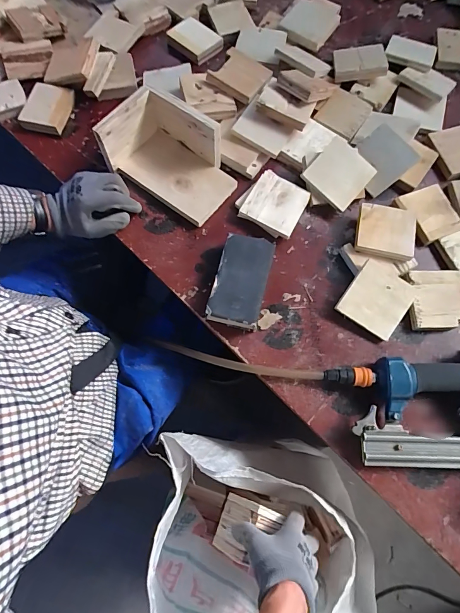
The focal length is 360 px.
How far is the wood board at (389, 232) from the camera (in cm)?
56.5
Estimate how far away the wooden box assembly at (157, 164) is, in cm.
57.2
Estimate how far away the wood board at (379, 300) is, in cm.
53.5
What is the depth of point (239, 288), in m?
0.523
